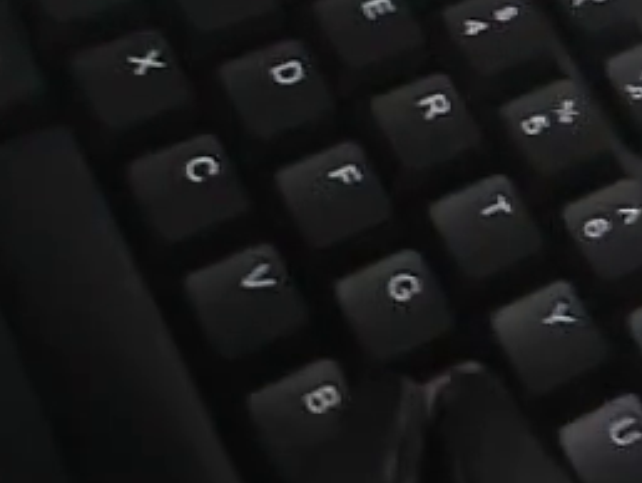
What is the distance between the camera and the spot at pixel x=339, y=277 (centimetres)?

18.0 centimetres

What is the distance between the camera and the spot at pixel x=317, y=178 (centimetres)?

18.4 centimetres

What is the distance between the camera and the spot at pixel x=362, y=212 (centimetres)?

18.4 centimetres

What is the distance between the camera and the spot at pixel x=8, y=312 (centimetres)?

17.5 centimetres

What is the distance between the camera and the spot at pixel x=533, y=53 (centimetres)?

19.8 centimetres

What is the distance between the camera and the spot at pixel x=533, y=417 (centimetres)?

17.7 centimetres

